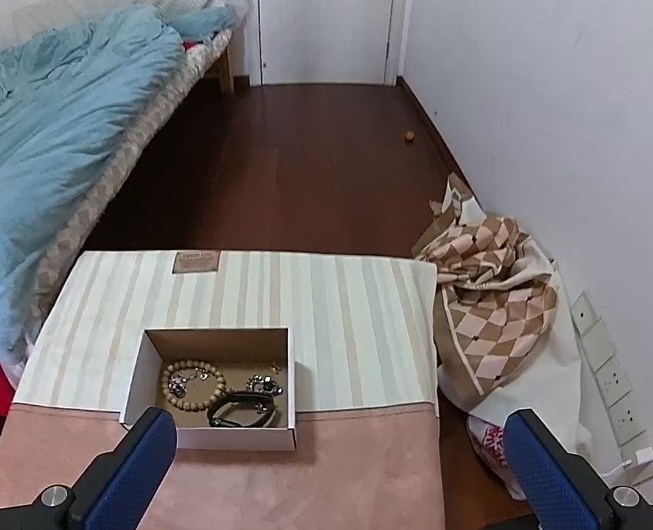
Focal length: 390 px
The point at [76, 58] sits 137.8 centimeters from the camera.
The camera depth at the point at [459, 483] is 75.1 centimeters.
The camera depth at the point at [119, 389] is 43.6 centimeters.
The distance between the lens and the point at [69, 40] is 138.0 centimeters.
